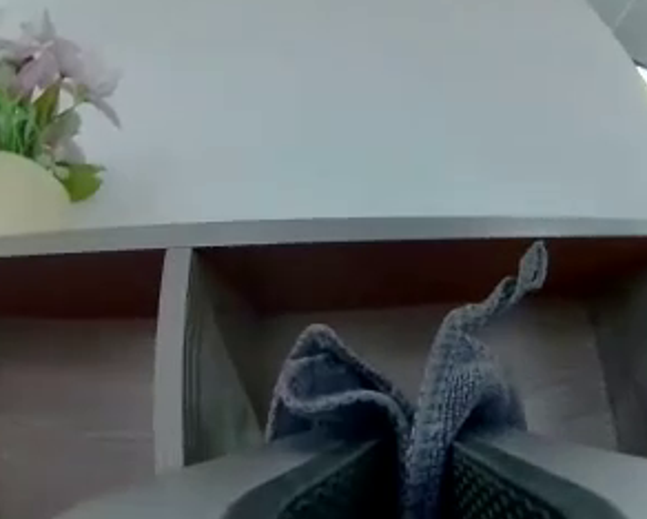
Operator: What depth would a depth sensor at the camera report for point column 151, row 220 in centimeters? Number only.
Robot: 28.3
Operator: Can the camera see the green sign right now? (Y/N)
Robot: N.
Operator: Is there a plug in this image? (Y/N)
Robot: N.
Operator: Find the cloth. Give the pixel, then the depth in centimeters.
Robot: column 450, row 382, 8.9 cm
